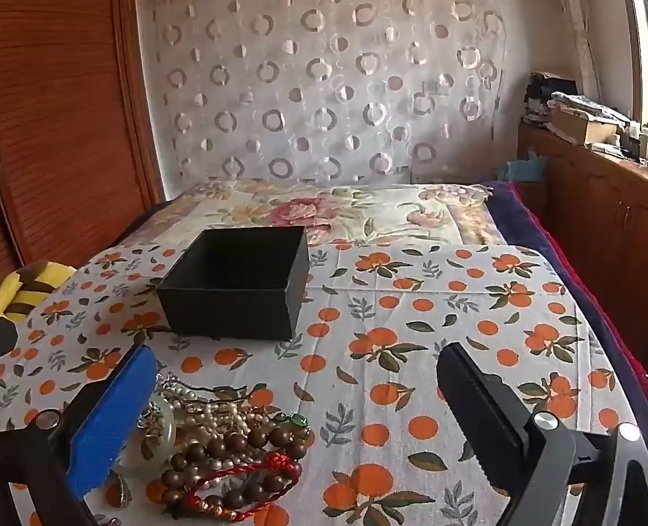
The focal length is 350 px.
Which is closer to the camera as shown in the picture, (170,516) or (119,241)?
(170,516)

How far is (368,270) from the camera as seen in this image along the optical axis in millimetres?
405

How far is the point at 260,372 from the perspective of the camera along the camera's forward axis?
0.915 feet

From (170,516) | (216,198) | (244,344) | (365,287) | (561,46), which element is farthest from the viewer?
(561,46)

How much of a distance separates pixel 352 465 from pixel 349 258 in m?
0.269

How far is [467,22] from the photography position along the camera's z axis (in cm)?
160.3

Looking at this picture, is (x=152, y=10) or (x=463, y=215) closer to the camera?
(x=463, y=215)

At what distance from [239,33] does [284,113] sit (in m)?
0.624

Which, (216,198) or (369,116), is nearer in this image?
(216,198)

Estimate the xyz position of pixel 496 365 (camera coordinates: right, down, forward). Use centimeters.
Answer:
(14.7, 8.7, 26.0)

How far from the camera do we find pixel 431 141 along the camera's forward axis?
80.04 inches

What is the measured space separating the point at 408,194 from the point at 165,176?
1830mm

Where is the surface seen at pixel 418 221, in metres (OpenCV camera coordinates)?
(0.325, -0.140, 1.156)

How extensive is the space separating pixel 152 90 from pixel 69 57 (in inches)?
53.42

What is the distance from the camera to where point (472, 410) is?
0.269 feet

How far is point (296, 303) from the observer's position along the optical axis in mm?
330

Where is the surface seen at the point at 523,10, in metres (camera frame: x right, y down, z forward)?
(1.325, -1.578, 1.494)

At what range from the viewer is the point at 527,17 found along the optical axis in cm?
151.0

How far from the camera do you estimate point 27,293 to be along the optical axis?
0.512 m

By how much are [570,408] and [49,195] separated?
1.256 metres

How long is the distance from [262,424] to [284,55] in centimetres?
215.5

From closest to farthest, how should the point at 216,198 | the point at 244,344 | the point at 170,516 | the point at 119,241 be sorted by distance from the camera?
the point at 170,516 < the point at 244,344 < the point at 119,241 < the point at 216,198

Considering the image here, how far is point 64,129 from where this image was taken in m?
0.847
